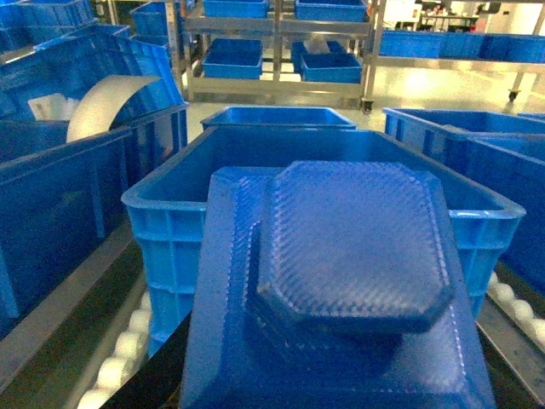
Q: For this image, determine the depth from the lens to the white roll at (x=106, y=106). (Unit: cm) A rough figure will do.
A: 57 cm or so.
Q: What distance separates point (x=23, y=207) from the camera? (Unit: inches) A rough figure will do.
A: I'd estimate 14 in.
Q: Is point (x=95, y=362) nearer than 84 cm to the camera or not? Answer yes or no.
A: yes
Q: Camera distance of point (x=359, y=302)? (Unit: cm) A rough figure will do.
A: 6 cm.
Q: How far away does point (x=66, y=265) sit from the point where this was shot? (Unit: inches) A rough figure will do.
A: I'd estimate 18 in.
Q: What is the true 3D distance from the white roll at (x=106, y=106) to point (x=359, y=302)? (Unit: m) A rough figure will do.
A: Straight line: 0.63 m.
